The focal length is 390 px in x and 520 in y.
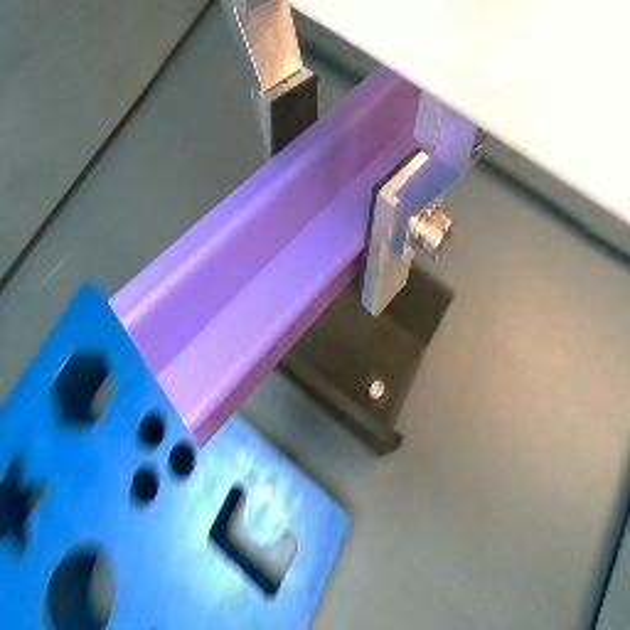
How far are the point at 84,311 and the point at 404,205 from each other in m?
0.251

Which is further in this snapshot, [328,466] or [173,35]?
[173,35]

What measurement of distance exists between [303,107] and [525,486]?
10.57 inches

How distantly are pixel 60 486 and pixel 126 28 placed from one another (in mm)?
305

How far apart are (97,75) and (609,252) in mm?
472

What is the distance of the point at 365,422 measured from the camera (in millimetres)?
242

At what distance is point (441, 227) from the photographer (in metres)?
0.111

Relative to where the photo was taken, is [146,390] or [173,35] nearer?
[146,390]

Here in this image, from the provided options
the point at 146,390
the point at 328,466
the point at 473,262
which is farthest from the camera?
the point at 473,262

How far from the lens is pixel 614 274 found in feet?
1.077

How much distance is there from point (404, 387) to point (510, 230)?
14.9cm

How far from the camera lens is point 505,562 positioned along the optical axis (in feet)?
0.908

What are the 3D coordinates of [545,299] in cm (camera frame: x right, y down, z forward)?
(20.1, -1.2, 32.4)

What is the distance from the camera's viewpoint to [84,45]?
339mm

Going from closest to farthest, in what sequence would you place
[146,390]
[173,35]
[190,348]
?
[190,348], [146,390], [173,35]

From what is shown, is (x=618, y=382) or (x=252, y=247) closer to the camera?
(x=252, y=247)

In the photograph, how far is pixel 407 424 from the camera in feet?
0.988

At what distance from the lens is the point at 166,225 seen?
347 mm

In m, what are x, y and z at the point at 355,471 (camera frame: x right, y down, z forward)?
(0.037, 0.088, 0.294)

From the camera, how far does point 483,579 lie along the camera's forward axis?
0.274 meters

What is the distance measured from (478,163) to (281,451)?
26.5cm

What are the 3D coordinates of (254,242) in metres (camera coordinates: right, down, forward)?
(-0.017, -0.018, 0.123)

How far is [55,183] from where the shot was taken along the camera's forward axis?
0.342 metres
